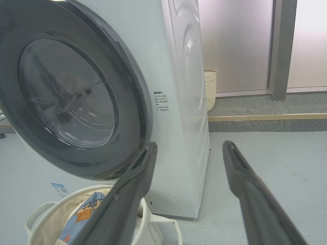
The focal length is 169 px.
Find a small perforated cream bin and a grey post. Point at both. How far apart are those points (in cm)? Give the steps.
Small perforated cream bin: pixel (210, 89), depth ≈ 106.6 cm
Grey post: pixel (280, 50), depth ≈ 105.0 cm
Difference across the image ≈ 50.9 cm
Depth difference = 106.6 − 105.0 = 1.6 cm
Total distance = √(difference across the image² + depth difference²) = √(50.9² + 1.6²) = 50.9 cm
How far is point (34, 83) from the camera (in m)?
0.465
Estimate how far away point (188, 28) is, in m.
0.463
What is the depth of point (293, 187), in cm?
68.9
